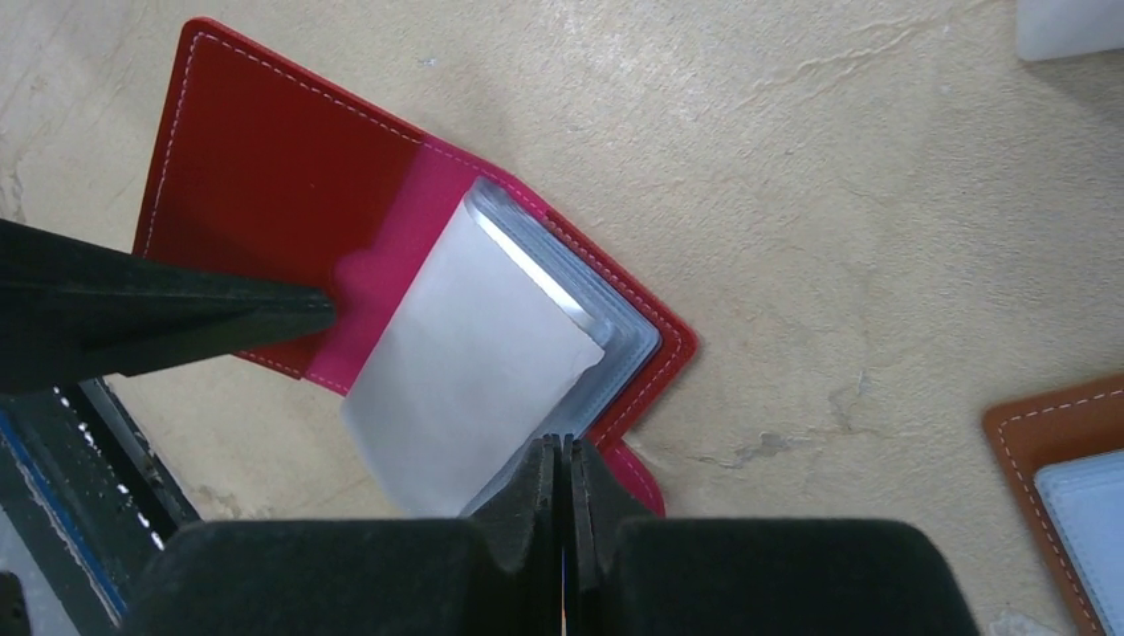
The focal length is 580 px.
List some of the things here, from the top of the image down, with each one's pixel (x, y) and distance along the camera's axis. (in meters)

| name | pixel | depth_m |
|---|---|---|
| red card wallet | [264, 167] | 0.153 |
| white paper | [475, 355] | 0.163 |
| brown leather wallet | [1026, 436] | 0.125 |

